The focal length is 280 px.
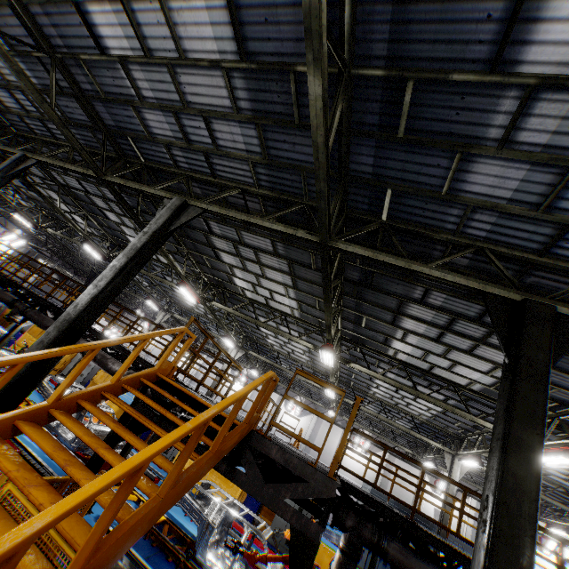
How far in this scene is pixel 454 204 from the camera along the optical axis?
17.2 ft

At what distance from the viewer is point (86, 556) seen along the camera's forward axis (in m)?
2.28

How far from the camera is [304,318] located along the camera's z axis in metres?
13.5

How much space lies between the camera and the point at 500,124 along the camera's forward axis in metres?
3.98

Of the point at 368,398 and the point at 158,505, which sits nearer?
the point at 158,505

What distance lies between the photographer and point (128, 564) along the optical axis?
11.8 feet

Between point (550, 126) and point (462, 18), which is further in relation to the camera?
point (550, 126)

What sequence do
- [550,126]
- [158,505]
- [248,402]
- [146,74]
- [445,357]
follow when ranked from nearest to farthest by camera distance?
[158,505] < [550,126] < [146,74] < [445,357] < [248,402]

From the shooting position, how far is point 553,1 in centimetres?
295

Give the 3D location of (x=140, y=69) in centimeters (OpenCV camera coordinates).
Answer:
(-314, -470, 623)

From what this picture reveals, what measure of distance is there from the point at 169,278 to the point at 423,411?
1786 cm

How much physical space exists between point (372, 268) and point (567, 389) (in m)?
6.60

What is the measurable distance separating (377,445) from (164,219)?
1254 inches

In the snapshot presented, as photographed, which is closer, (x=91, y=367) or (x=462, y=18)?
(x=462, y=18)

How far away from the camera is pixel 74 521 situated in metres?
2.72

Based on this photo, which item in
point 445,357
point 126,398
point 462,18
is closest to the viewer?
point 462,18

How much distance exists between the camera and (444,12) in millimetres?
3381

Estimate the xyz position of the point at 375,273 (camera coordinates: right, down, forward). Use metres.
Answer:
(2.58, -0.31, 8.05)

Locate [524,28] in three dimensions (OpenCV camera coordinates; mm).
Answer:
(2684, -2864, 3188)

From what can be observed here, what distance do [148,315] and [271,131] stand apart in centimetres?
3171

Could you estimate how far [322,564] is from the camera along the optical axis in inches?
486

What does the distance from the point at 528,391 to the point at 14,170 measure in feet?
50.3

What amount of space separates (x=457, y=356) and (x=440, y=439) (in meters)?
13.7
